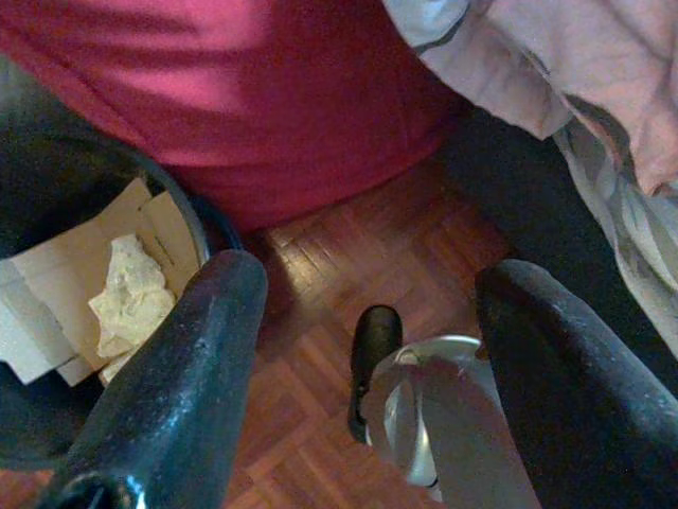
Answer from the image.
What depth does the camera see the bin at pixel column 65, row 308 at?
It's 0.461 m away.
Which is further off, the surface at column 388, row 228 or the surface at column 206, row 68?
The surface at column 388, row 228 is farther.
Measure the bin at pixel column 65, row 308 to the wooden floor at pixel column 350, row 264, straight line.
I get 0.361 m.
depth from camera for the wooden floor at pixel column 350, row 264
The wooden floor at pixel column 350, row 264 sits about 0.629 m away.
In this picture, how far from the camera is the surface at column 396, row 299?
The camera is 0.628 m from the surface at column 396, row 299.
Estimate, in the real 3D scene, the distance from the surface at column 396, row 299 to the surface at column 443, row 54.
I'd say 0.398 m.
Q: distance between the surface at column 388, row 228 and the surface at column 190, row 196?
My estimate is 0.310 m.
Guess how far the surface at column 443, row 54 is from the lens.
Around 0.285 m.
